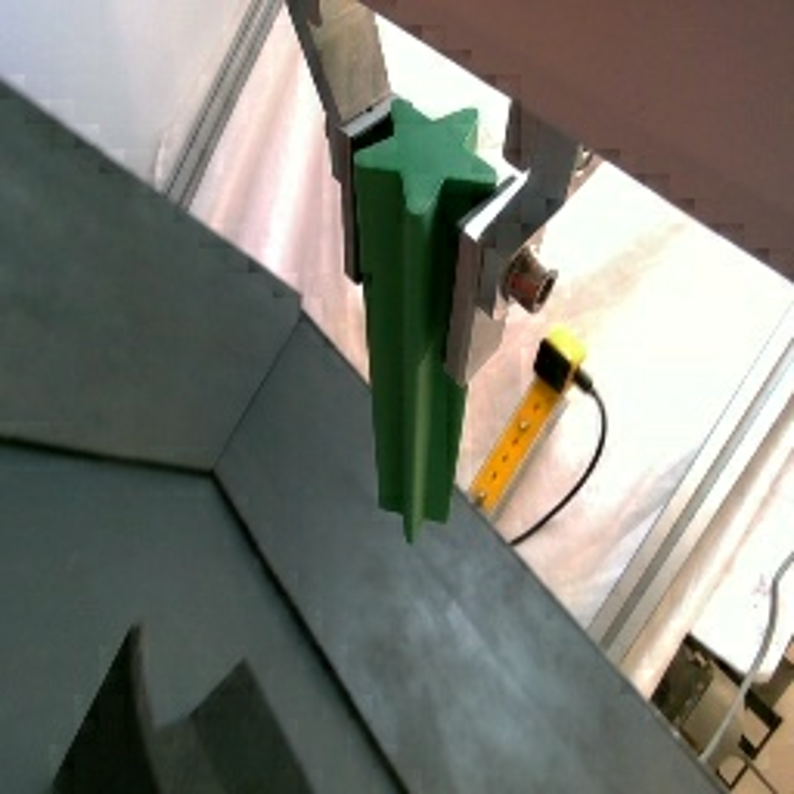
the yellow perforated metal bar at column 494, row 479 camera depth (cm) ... 58.3
